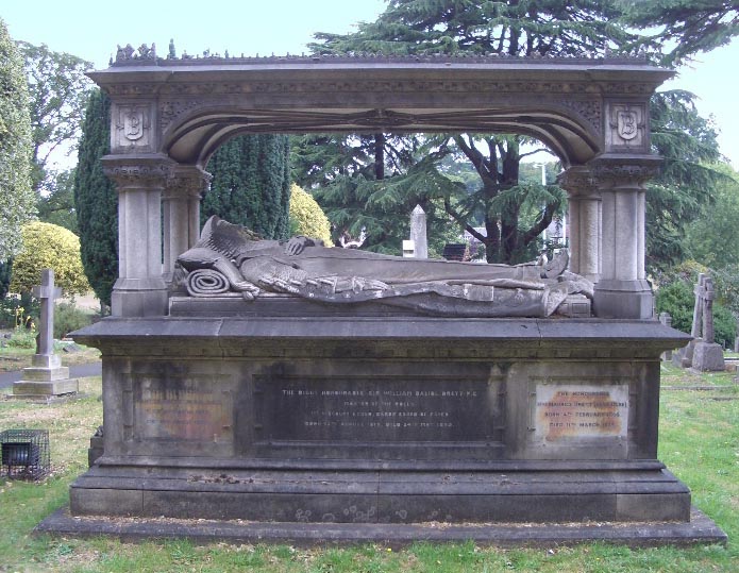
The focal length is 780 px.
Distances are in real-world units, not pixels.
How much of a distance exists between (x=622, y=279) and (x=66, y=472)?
5862 millimetres

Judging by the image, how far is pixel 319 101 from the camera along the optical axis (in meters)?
6.46

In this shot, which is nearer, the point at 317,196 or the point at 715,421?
the point at 715,421

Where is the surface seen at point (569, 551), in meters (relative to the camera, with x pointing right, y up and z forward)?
(1.46, -1.93, 5.71)

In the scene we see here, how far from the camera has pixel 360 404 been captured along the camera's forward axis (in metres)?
6.34

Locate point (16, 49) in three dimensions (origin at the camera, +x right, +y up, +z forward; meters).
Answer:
(-8.06, 5.41, 17.86)

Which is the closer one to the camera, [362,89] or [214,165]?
[362,89]

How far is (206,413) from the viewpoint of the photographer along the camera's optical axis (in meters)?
6.37

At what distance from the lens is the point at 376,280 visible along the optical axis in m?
6.68

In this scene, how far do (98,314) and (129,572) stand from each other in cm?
2494

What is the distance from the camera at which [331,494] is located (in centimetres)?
612

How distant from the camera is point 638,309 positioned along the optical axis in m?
6.30

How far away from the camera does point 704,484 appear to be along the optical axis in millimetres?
7531

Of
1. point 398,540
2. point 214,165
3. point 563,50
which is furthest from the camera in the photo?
point 563,50

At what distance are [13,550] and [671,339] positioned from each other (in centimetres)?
518

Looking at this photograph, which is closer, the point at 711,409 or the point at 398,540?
the point at 398,540

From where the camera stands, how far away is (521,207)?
19.5 metres

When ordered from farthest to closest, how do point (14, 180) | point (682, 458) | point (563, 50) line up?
point (563, 50) > point (14, 180) > point (682, 458)

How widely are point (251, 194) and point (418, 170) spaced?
7.97m

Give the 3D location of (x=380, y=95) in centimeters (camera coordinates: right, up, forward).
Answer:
(9, 158, 645)

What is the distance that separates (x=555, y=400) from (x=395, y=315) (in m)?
1.46

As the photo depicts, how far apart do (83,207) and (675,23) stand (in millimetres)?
11699

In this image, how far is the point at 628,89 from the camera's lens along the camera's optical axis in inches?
249
